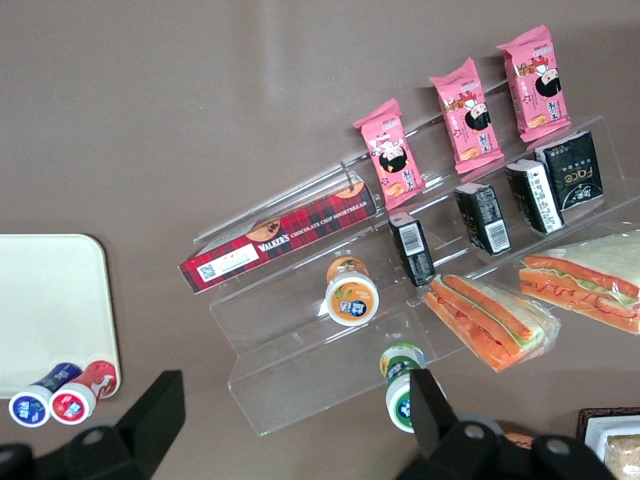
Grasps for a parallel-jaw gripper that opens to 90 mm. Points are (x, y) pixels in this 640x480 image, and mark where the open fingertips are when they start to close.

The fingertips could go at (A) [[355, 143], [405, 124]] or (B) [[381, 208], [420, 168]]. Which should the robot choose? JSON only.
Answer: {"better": "A", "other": "blocked"}

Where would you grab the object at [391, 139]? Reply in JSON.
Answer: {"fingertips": [[348, 134], [415, 155]]}

